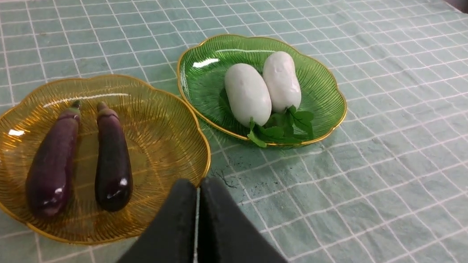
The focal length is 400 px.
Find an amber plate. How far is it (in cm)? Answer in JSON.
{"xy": [168, 146], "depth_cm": 52.3}
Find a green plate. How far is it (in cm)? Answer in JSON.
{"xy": [205, 61], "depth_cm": 63.0}
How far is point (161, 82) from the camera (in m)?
0.619
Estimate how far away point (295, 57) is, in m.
0.662
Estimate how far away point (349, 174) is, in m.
0.534
